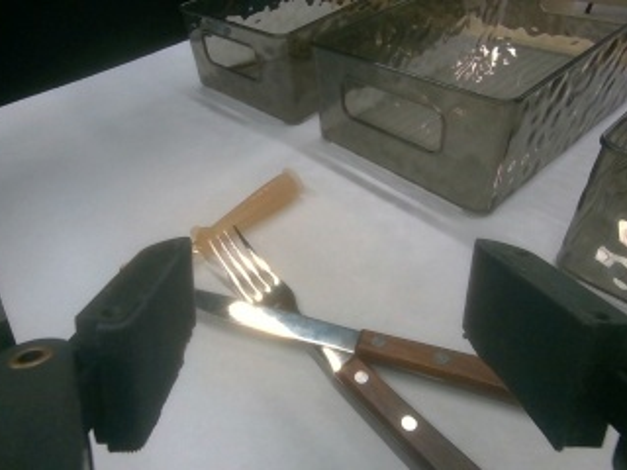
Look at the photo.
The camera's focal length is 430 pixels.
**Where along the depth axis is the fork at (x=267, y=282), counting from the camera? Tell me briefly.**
I'd say 24.0cm.

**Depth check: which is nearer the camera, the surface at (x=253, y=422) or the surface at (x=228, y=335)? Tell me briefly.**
Closer: the surface at (x=253, y=422)

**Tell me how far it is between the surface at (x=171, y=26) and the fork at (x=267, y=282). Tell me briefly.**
Just about 110.2cm.

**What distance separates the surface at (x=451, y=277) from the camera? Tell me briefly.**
It's about 23.4cm away.

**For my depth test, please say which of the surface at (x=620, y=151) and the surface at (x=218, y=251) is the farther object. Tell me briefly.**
The surface at (x=218, y=251), it's more distant.

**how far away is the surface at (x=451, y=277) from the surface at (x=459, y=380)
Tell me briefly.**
Estimated: 6.5cm.

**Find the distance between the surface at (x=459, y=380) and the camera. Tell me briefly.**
I'd estimate 18.4cm.

